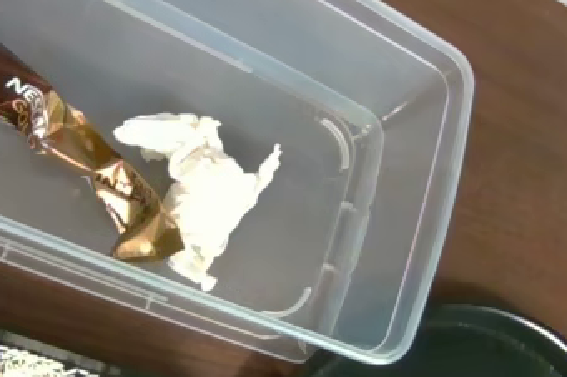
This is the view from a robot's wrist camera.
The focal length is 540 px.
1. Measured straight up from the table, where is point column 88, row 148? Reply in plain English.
Relative to the table, the height of point column 88, row 148 is 27 millimeters.
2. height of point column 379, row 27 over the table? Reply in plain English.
Measured up from the table, point column 379, row 27 is at 90 millimeters.
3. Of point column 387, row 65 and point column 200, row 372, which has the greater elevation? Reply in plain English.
Of point column 387, row 65 and point column 200, row 372, point column 387, row 65 is higher.
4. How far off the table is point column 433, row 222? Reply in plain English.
Measured up from the table, point column 433, row 222 is at 104 millimeters.
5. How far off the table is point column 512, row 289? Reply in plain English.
Measured up from the table, point column 512, row 289 is at 0 millimeters.
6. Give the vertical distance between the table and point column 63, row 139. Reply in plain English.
Point column 63, row 139 is 29 millimeters above the table.
